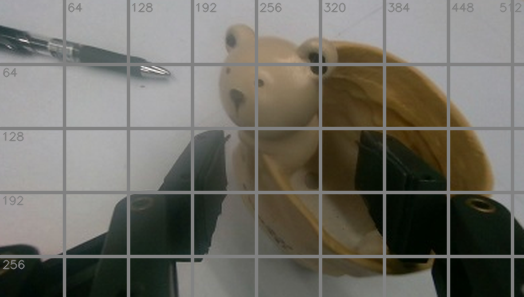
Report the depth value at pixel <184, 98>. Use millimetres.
About 178 millimetres

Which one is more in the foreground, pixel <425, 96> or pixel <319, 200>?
Pixel <425, 96>

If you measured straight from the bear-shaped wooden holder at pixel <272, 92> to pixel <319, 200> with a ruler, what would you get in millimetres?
About 95 millimetres

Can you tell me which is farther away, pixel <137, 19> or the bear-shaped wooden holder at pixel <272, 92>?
Pixel <137, 19>

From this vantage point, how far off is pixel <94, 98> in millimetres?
About 175 millimetres

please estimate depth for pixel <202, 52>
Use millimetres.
About 192 millimetres

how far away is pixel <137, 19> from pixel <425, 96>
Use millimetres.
About 187 millimetres

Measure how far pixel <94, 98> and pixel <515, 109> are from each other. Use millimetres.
About 270 millimetres

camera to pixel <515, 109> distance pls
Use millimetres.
About 190 millimetres

